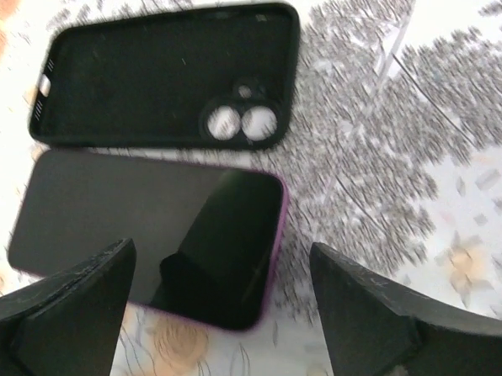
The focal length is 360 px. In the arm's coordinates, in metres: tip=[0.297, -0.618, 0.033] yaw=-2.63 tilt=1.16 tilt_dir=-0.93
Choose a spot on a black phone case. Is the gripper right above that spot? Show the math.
Black phone case: pixel (133, 92)
Spot straight below the gripper: (223, 253)
Offset right in the image ≈ -0.051 m
Offset up in the image ≈ 0.091 m
Image right, in the arm's axes = (cos(yaw), sin(yaw)) = (cos(-2.63), sin(-2.63)) = (-0.872, -0.490)
Image up, in the arm's axes = (-sin(yaw), cos(yaw)) = (0.490, -0.872)
Move = offset right × image right + offset up × image up = -0.051 × (-0.872, -0.490) + 0.091 × (0.490, -0.872) = (0.089, -0.054) m
Target = tip + move = (0.297, -0.618) + (0.089, -0.054) = (0.386, -0.672) m
Distance to move = √(0.089² + (-0.054)²) = 0.104 m
Lined up (within 0.02 m)? 0.104 ≥ 0.02, so no
